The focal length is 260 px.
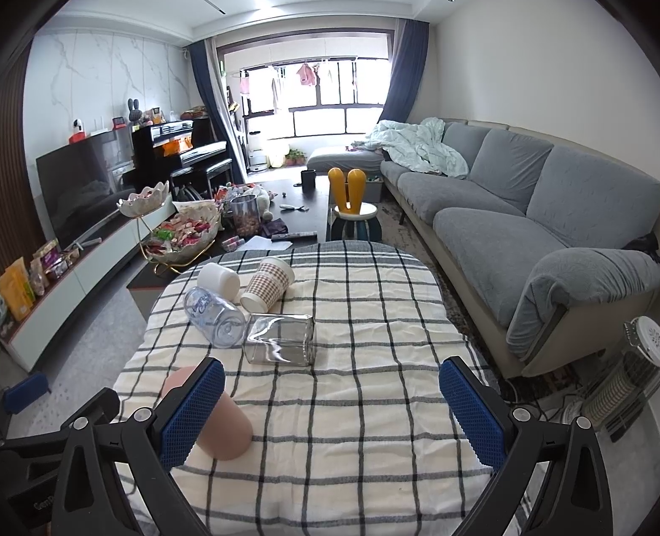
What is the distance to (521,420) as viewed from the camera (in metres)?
0.054

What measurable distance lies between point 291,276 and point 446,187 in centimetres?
129.0

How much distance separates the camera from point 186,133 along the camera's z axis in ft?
8.204

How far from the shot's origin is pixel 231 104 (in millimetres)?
3419

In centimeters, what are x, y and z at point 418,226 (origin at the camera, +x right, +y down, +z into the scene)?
(52.6, -25.2, 147.6)

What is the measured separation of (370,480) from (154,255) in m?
0.805

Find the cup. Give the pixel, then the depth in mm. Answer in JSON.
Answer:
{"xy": [227, 429], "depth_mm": 212}

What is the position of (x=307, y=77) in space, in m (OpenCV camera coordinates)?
(-0.350, -2.904, 3.165)

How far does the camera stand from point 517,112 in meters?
1.342

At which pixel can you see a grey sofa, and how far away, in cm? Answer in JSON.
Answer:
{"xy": [538, 231], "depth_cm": 91.1}

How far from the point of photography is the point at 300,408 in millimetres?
290

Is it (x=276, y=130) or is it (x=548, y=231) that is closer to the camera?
(x=548, y=231)

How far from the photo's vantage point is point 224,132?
2.968m

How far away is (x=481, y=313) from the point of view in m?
0.783

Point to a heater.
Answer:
(622, 383)

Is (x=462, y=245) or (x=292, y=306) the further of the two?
(x=462, y=245)

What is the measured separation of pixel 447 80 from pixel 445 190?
2274 millimetres

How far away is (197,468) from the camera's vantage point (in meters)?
0.207

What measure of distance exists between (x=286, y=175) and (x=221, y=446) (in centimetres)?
408.3

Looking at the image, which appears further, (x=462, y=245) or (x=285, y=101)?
(x=285, y=101)
